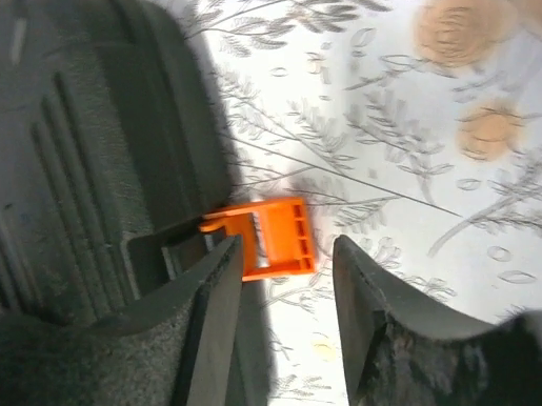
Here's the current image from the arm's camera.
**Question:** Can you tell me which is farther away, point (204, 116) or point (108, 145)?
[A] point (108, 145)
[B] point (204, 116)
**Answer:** B

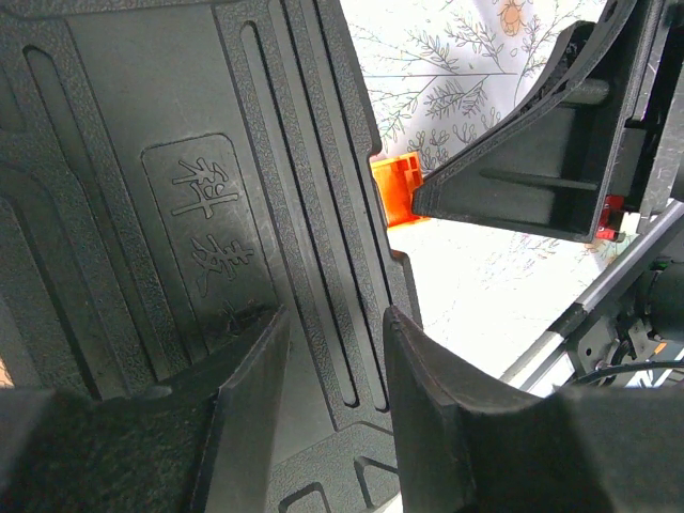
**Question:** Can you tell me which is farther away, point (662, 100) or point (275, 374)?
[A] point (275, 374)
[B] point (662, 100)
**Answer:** B

